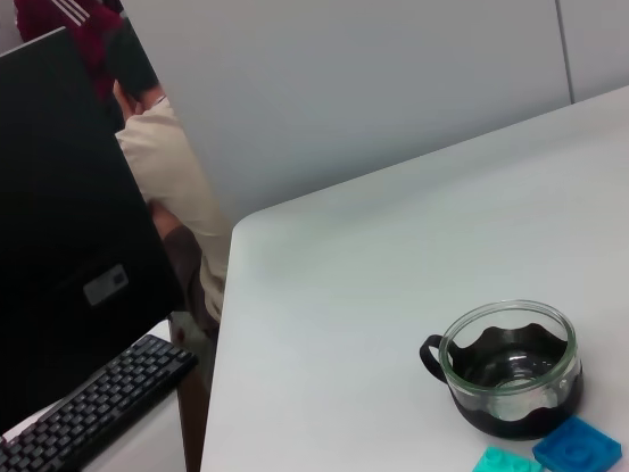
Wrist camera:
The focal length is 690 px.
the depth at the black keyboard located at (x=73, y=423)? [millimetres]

832 millimetres or so.

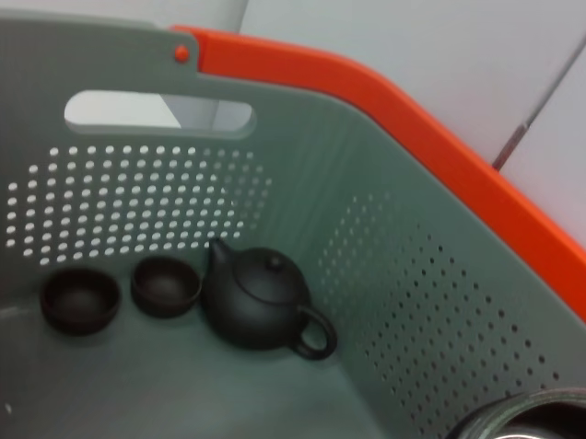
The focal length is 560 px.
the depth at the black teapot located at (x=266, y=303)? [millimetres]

383 millimetres or so.

